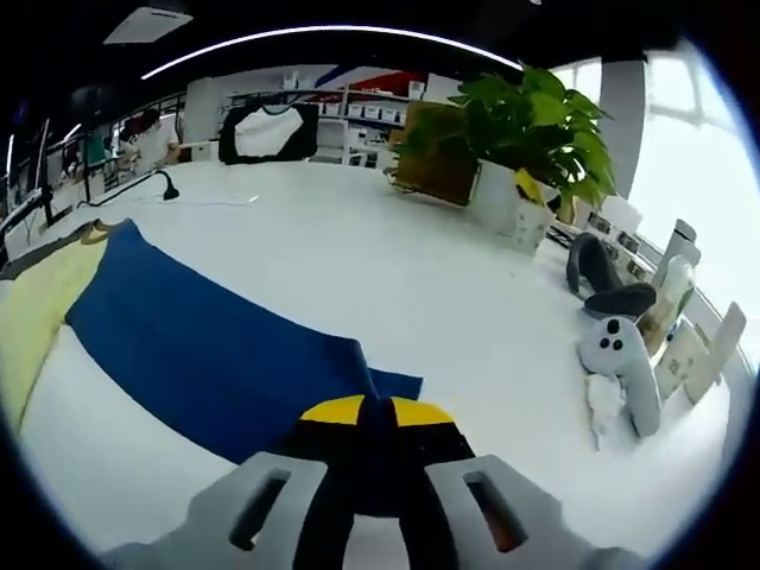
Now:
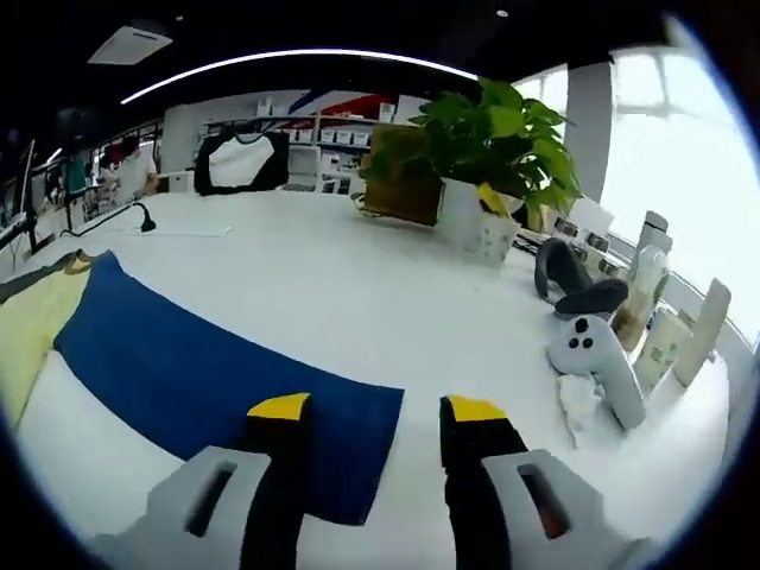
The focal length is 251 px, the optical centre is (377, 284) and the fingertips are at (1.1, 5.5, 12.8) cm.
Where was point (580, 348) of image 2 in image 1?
[610, 349]
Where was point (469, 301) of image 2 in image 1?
[505, 287]
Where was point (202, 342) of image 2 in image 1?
[225, 314]
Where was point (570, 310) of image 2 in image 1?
[599, 309]
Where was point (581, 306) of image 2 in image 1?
[607, 307]
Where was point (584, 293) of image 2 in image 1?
[611, 294]
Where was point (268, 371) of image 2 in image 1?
[296, 347]
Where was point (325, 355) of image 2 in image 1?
[357, 328]
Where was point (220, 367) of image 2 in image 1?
[244, 342]
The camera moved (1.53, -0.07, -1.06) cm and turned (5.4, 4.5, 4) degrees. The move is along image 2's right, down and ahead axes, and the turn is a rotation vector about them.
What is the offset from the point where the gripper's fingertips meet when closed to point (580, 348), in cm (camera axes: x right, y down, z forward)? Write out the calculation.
Match in image 1: (610, 349)
Lens distortion: too large to triangulate
Estimated depth ≈ 16.1 cm
Right of the camera ≈ 17.8 cm
Down from the camera ≈ 5.7 cm
From the fingertips = (right, down, depth) - fingertips = (17.8, 5.7, 16.1) - (1.1, 5.5, 12.8) = (16.7, 0.2, 3.3) cm
Between the fingers? no
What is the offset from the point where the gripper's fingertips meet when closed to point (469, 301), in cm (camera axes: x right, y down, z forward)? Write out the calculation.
Match in image 1: (505, 287)
Lens distortion: too large to triangulate
Estimated depth ≈ 27.8 cm
Right of the camera ≈ 10.7 cm
Down from the camera ≈ 2.0 cm
From the fingertips = (right, down, depth) - fingertips = (10.7, 2.0, 27.8) - (1.1, 5.5, 12.8) = (9.6, -3.5, 15.0) cm
Between the fingers? no
